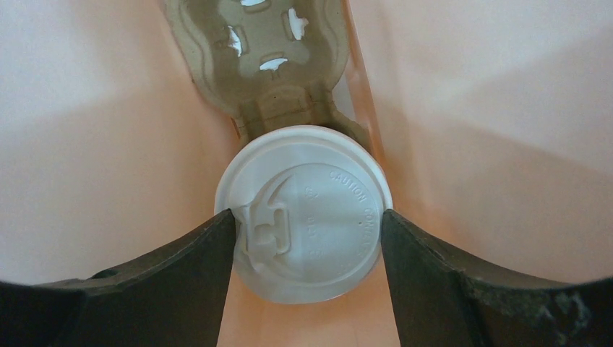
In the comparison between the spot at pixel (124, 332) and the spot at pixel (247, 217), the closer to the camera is the spot at pixel (124, 332).
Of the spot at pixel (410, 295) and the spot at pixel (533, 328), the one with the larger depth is the spot at pixel (410, 295).
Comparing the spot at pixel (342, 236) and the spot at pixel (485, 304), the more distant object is the spot at pixel (342, 236).
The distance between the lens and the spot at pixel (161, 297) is 75 millimeters.
